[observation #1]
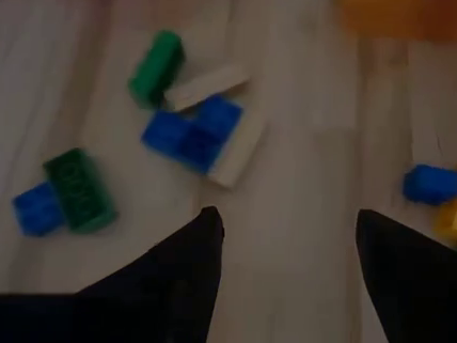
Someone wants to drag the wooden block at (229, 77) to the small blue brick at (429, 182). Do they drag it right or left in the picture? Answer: right
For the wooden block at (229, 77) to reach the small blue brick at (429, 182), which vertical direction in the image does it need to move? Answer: down
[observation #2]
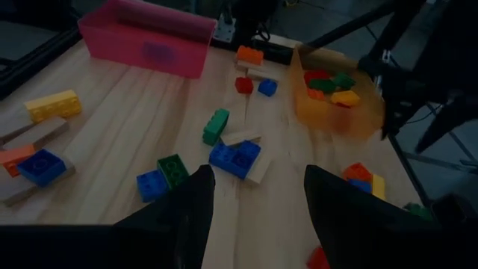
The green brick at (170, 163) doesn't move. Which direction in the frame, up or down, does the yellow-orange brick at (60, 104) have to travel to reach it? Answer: down
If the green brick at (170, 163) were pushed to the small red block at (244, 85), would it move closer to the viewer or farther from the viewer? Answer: farther
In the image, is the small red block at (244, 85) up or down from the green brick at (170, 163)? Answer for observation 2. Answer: up
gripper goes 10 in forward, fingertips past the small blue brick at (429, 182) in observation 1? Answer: yes
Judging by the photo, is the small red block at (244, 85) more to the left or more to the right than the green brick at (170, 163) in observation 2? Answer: right
